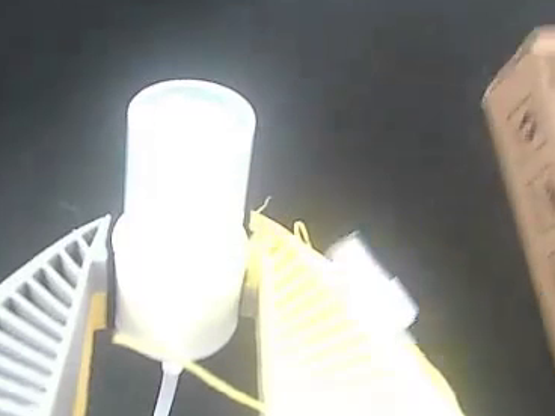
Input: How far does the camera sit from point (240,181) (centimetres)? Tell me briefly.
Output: The depth of point (240,181) is 11.0 cm.
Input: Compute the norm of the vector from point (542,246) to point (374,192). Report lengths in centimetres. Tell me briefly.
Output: The distance of point (542,246) from point (374,192) is about 7.3 cm.
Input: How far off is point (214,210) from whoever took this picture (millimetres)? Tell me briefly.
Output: The z-distance from the camera to point (214,210) is 108 mm.
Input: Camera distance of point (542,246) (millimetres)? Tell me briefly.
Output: The depth of point (542,246) is 312 mm.
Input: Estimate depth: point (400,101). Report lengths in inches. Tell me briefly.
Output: The camera sees point (400,101) at a depth of 13.1 in.
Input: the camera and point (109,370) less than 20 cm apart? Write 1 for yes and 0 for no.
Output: 0
